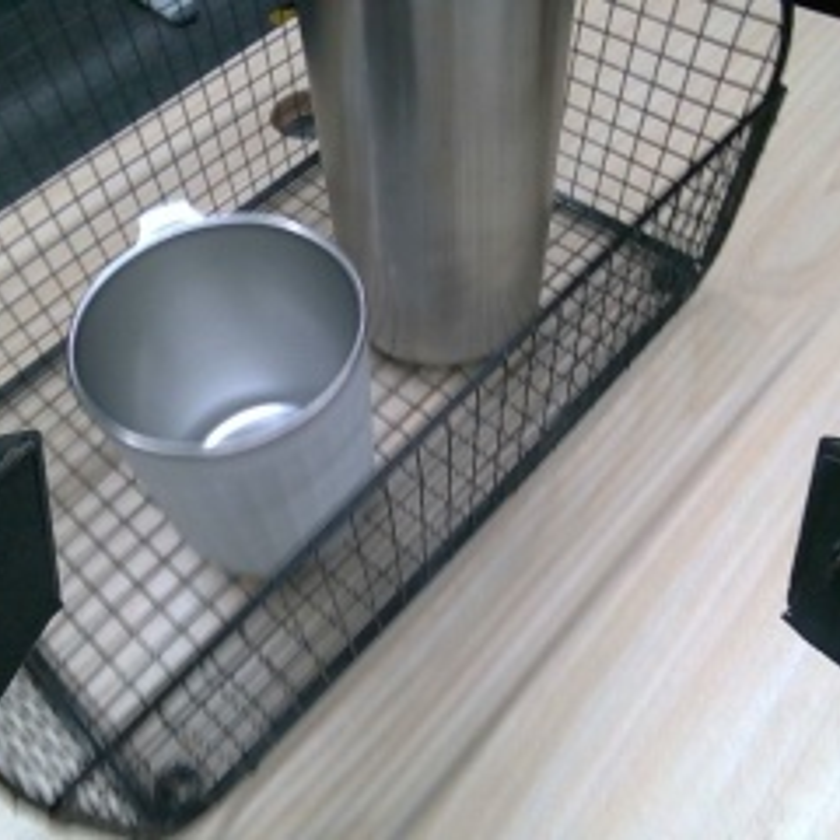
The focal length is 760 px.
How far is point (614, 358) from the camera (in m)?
0.32
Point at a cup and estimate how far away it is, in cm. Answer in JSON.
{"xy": [215, 355], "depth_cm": 29.4}
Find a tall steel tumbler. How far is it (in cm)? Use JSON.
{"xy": [439, 71], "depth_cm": 21.6}
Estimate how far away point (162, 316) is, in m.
0.27
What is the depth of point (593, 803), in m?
0.24
